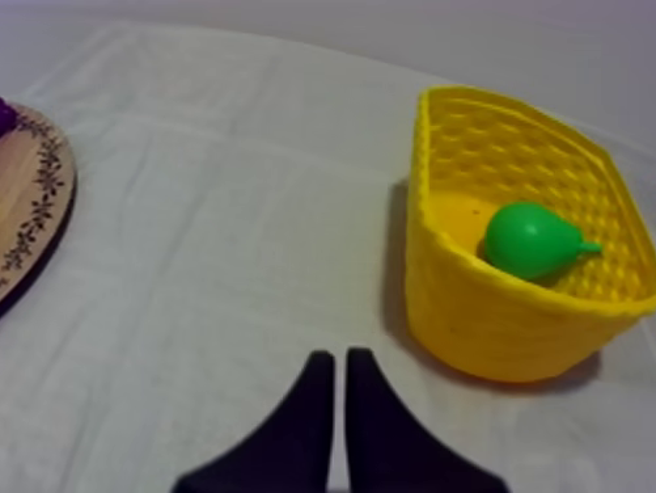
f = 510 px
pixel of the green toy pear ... (536, 241)
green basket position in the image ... not found
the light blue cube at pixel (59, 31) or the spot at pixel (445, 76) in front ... not in view
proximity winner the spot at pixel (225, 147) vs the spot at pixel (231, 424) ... the spot at pixel (231, 424)
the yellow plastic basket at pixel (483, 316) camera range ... 26.3 cm
